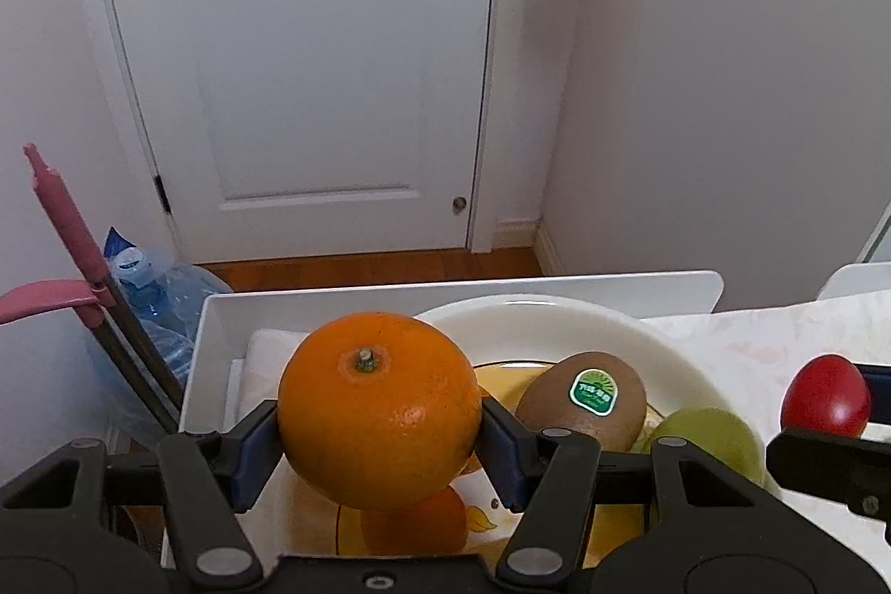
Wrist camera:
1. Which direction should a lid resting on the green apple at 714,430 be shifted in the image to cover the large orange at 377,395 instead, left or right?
Left
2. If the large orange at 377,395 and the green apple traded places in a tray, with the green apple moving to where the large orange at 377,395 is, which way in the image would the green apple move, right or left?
Left
